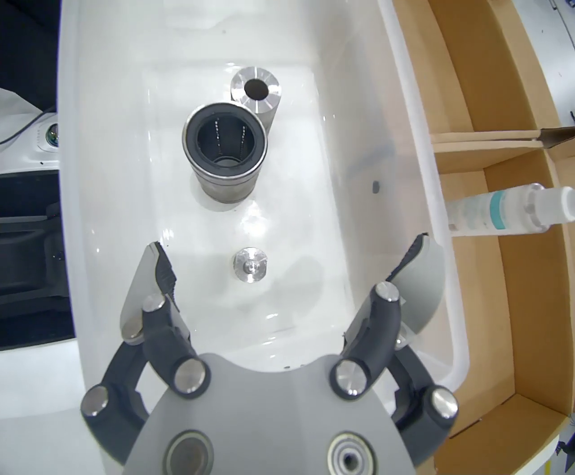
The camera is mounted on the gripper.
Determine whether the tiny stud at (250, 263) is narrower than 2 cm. no
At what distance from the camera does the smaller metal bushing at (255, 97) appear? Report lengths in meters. 0.159 m
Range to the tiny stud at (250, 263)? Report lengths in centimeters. 19.3 cm
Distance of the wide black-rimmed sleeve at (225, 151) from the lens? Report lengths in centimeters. 18.0 cm
